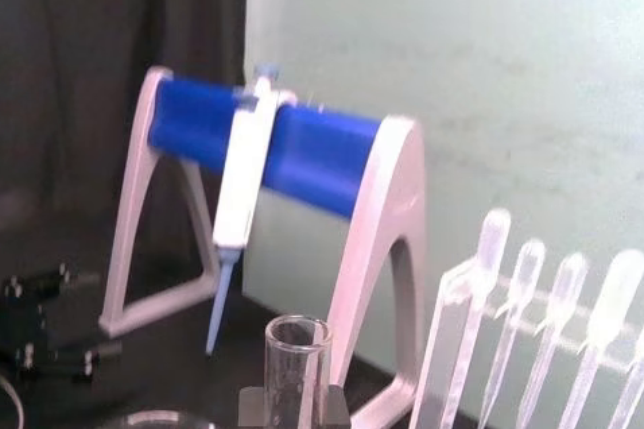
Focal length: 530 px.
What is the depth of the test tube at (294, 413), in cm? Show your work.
Actual size ≈ 1.5 cm
Edge pixels: (266, 413), (323, 414)
Apparent size = √((323 - 266)² + (414 - 413)²) = 57 px
Distance from the camera = focal length × actual size / apparent size = 530 × 1.5 / 57 = 13.9 cm
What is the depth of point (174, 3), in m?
0.822
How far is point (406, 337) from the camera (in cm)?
45.8
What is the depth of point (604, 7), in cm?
57.3
